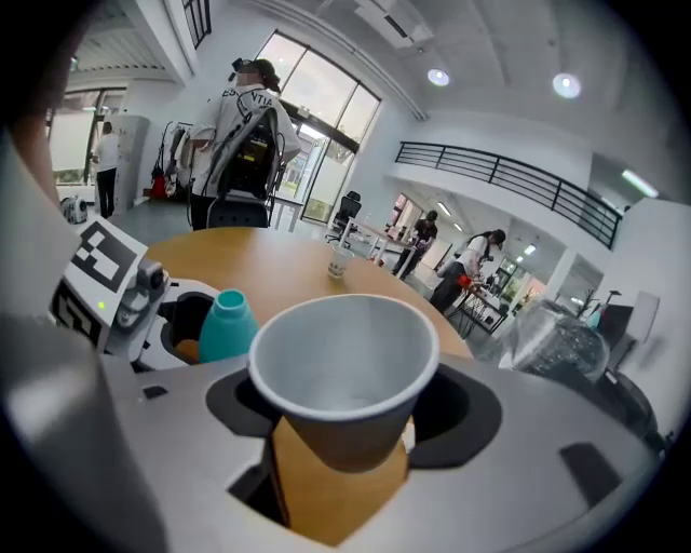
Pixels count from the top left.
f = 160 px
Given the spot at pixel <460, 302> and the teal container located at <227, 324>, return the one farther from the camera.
Looks like the spot at pixel <460, 302>.

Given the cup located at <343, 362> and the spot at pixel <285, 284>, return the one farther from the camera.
Looks like the spot at pixel <285, 284>.

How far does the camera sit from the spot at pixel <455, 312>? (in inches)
It's 117.4in away.

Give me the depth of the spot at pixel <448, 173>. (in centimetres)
I'd say 335.6cm.

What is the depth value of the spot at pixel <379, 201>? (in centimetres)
I'd say 511.0cm.

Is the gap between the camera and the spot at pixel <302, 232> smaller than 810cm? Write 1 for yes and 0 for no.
1

